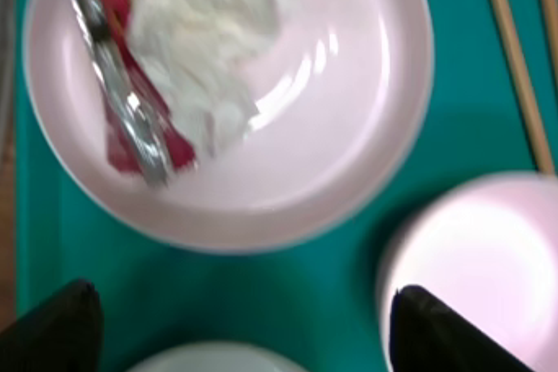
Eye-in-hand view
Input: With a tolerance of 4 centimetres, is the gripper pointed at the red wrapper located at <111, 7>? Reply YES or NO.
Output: NO
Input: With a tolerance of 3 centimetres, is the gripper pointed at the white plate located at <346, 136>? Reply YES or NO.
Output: NO
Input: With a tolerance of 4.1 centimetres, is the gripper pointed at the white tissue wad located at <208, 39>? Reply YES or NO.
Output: YES
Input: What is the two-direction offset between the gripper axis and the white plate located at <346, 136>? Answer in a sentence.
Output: It's 4.7 centimetres right and 4.8 centimetres down.
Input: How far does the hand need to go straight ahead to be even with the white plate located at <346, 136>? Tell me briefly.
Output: About 15.7 centimetres.
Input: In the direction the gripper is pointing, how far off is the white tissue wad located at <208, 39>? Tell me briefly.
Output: 17.6 centimetres along the approach axis.
